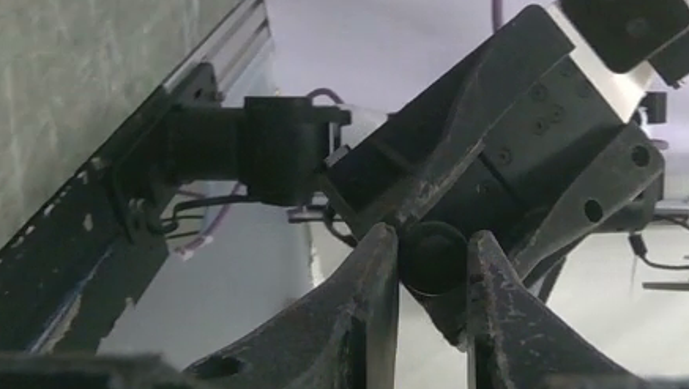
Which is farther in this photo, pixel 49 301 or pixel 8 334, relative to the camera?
pixel 49 301

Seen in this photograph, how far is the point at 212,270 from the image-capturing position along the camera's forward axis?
70.1cm

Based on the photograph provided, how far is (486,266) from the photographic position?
0.361 ft

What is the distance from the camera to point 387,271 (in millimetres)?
110

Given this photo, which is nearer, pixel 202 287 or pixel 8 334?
pixel 8 334

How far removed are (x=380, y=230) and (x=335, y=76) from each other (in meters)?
0.744

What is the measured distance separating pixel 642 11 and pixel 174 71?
461 mm

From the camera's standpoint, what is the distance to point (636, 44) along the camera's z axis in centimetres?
24.7

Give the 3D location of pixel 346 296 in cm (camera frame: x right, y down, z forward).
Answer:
(0.1, 1.4, 9.9)

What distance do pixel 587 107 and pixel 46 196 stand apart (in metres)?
0.350

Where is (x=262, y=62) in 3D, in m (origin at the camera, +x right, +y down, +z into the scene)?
(-0.094, -0.157, 0.824)

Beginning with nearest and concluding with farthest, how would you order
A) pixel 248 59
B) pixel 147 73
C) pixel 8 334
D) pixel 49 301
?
pixel 8 334 → pixel 49 301 → pixel 147 73 → pixel 248 59

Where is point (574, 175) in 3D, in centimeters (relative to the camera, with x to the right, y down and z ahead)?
(8.2, -0.7, 23.3)

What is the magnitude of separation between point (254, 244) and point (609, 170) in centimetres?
62.7

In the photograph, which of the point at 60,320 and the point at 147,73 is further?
the point at 147,73

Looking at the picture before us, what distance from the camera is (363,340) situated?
84 mm

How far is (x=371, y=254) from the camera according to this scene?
0.393 feet

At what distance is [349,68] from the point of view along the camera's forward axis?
85.1 cm

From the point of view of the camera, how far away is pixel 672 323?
3.139 feet

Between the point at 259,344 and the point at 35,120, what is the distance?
405mm

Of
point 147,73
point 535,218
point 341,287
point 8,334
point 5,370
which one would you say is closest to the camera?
point 5,370

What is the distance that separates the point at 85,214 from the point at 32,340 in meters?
0.089

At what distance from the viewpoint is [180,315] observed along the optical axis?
2.092ft
